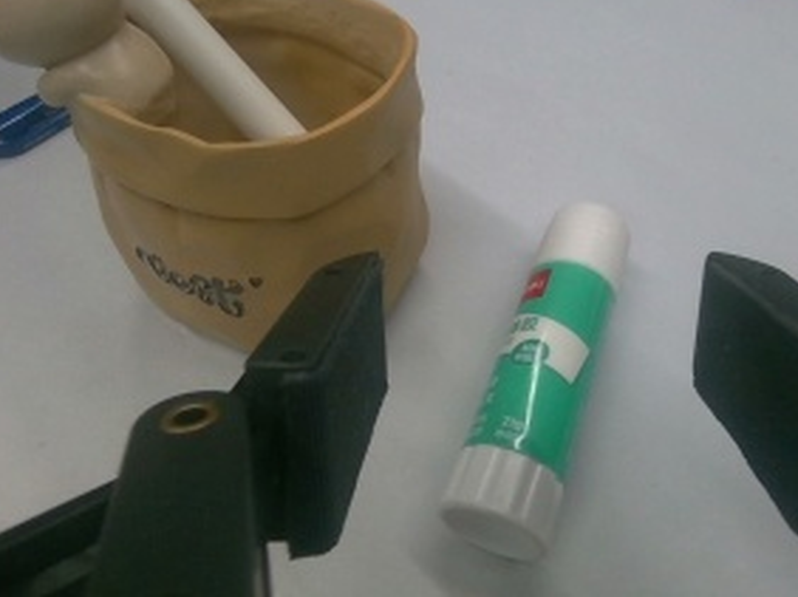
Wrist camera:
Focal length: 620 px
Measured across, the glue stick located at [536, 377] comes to 22 mm.
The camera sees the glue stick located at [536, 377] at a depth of 143 mm.
